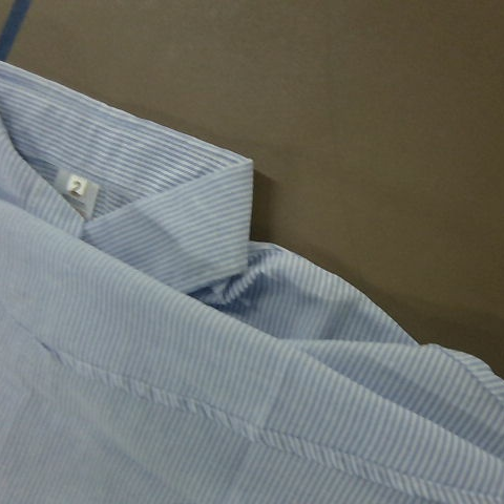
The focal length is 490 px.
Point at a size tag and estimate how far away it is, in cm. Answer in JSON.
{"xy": [78, 189], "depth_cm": 23.2}
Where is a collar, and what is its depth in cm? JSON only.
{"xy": [170, 215], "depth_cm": 21.0}
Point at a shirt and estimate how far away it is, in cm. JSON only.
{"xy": [156, 356], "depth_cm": 20.1}
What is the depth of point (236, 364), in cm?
18.8
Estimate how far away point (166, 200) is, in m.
0.212
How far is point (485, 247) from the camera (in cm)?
18.8
